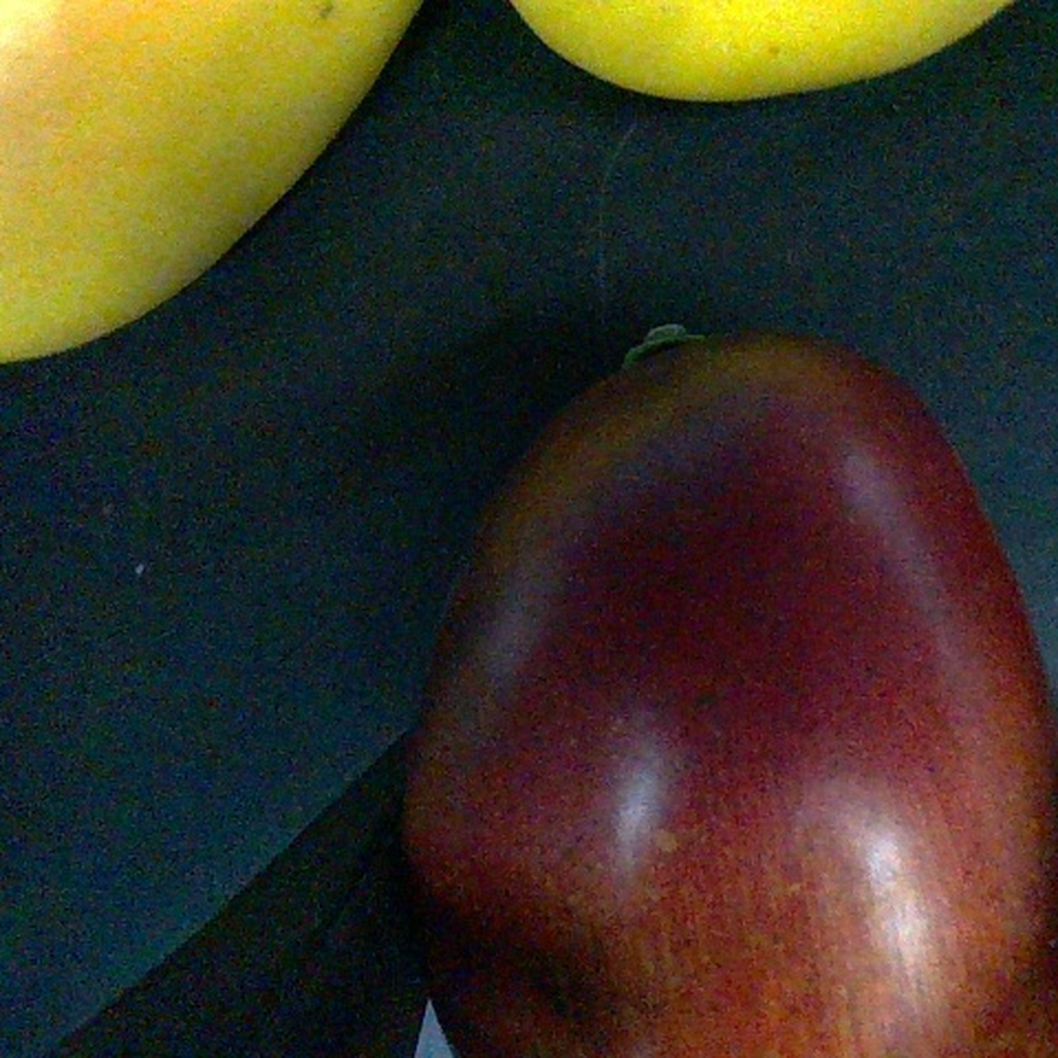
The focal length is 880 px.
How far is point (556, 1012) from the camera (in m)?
0.067
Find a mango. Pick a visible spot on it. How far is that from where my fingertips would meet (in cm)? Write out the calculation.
Where the fingertips would meet: at (725, 736), depth ≈ 10.0 cm
Mango: at (743, 704), depth ≈ 6.7 cm
Forward = object depth - fingertip depth = 6.7 - 10.0 = -3.3 cm
Right of the fingertips ≈ -0.1 cm
Down from the fingertips ≈ -1.0 cm
Total distance = √(forward² + right² + down²) = √((-3.3)² + (-0.1)² + (-1.0)²) = 3.4 cm
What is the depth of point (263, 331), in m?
0.137
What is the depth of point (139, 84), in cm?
9.7
